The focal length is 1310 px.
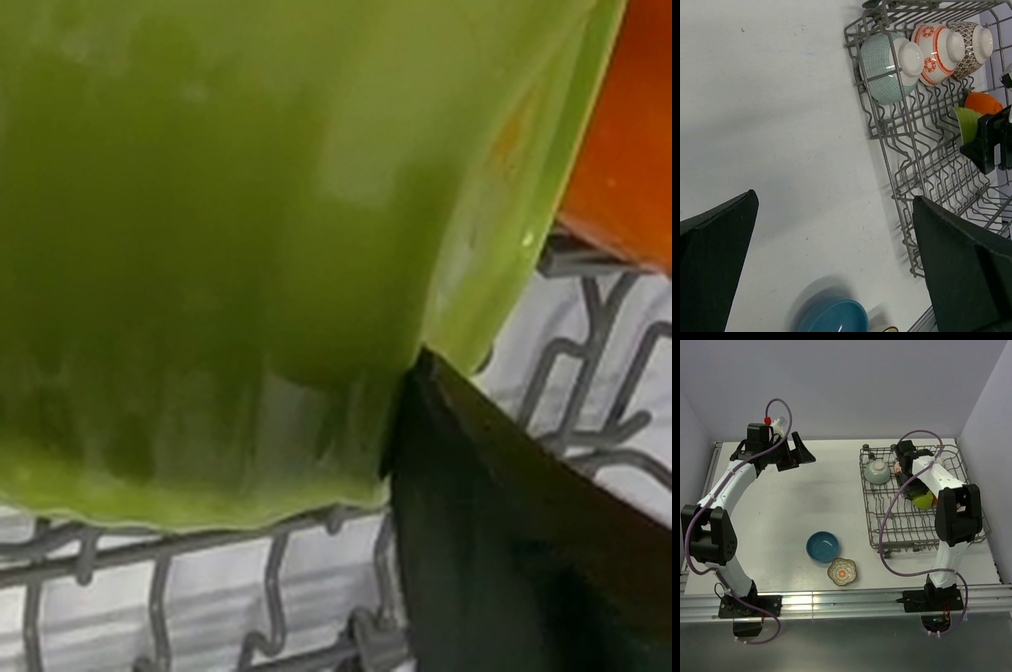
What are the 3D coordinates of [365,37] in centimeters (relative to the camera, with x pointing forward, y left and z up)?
(11.8, -0.3, 2.7)

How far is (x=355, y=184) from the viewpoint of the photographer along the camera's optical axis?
0.121 metres

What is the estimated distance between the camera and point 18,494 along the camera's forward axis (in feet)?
0.462

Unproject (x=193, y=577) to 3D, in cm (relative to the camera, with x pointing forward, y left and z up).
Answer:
(29.9, 3.3, -5.4)

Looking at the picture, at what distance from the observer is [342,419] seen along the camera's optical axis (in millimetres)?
135

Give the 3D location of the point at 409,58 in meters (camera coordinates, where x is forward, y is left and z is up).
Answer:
(0.120, -0.007, 0.026)

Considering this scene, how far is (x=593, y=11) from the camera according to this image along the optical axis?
0.152 m

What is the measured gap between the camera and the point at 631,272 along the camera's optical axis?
0.289 meters

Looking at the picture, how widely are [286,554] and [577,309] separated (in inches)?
3.43

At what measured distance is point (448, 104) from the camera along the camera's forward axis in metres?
0.124

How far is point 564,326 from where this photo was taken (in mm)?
295

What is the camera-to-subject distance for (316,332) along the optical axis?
12.7cm

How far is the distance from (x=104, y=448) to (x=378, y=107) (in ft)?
0.146

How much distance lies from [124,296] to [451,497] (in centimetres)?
3.6

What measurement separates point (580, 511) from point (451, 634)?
1.9cm

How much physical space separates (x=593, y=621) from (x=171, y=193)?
0.059 metres

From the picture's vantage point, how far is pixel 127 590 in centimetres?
29.1
